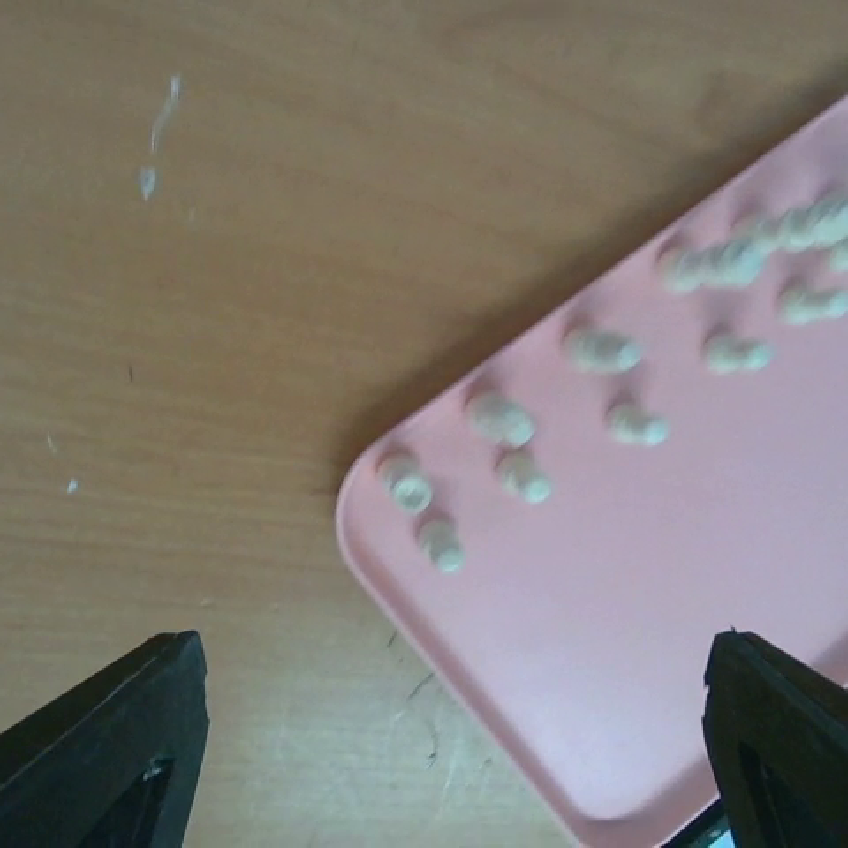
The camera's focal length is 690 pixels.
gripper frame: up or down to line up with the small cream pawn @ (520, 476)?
down

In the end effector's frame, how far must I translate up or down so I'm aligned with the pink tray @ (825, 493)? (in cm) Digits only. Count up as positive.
-8.5

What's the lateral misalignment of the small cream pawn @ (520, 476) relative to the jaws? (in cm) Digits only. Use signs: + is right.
+2.3

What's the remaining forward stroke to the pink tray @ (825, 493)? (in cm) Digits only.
19.7

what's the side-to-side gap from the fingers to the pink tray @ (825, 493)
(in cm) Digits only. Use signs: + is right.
+16.6

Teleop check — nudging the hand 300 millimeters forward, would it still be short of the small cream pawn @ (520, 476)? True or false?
false

